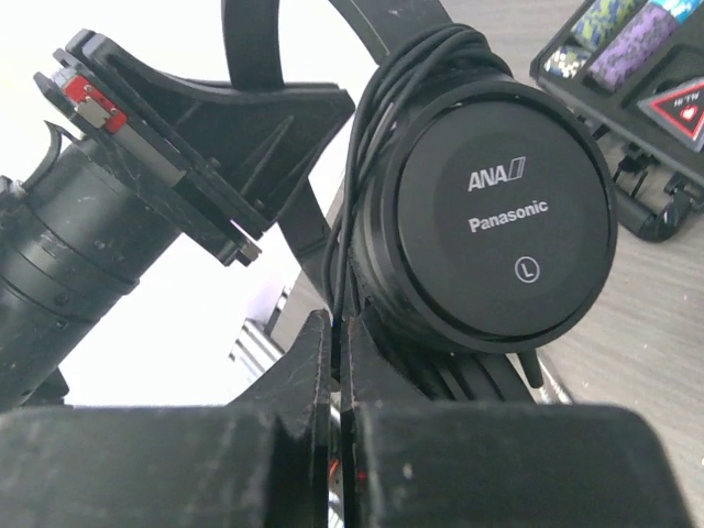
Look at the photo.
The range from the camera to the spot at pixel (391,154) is 4 inches.
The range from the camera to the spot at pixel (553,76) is 19 inches.
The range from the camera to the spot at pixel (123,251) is 8 inches.
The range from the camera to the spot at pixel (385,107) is 5 inches.
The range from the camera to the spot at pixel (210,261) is 32 inches.
